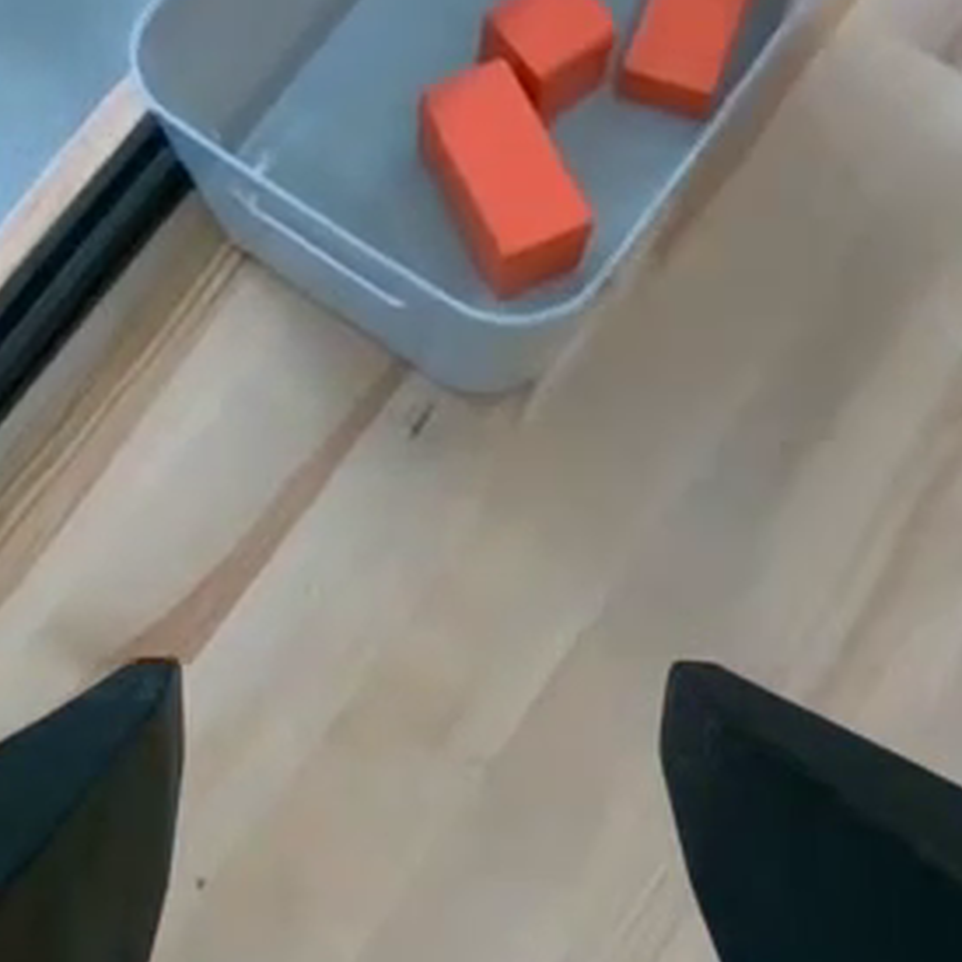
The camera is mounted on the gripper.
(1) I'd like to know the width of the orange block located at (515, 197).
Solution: 3.4 centimetres
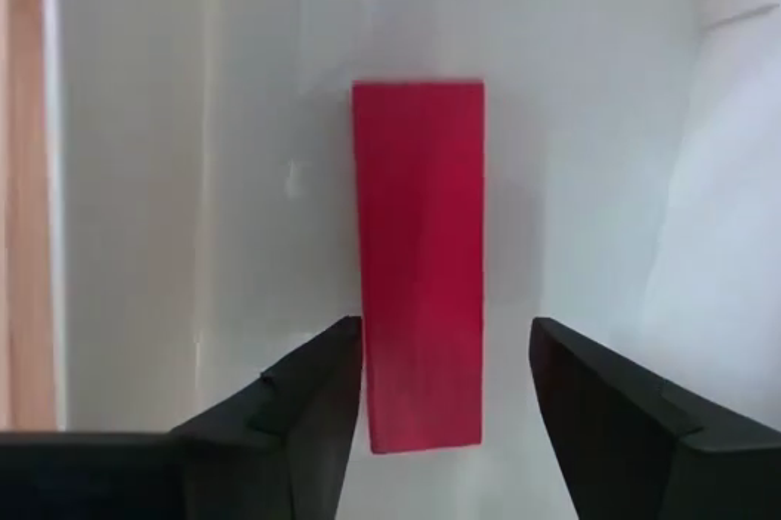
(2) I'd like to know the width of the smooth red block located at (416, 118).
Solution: 2.8 centimetres
